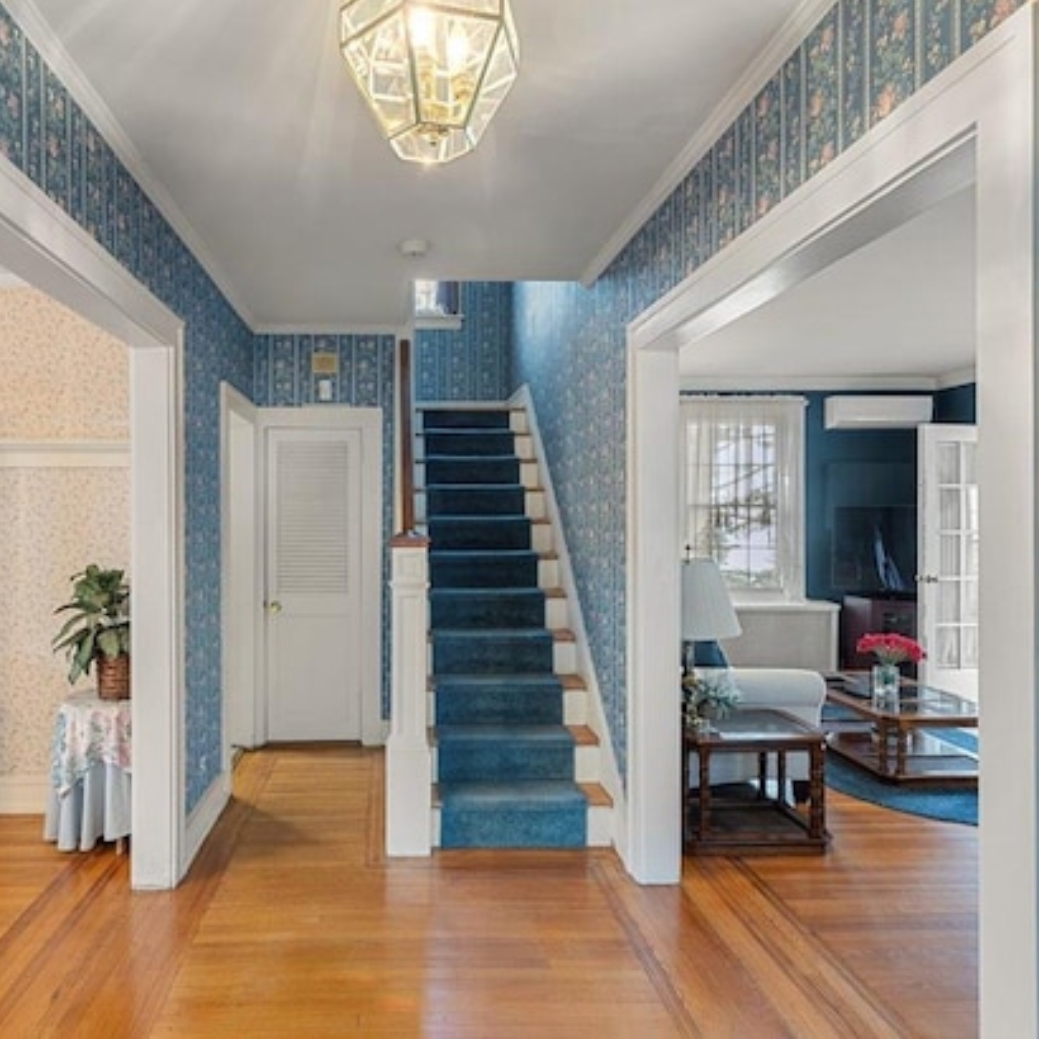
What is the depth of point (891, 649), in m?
4.662
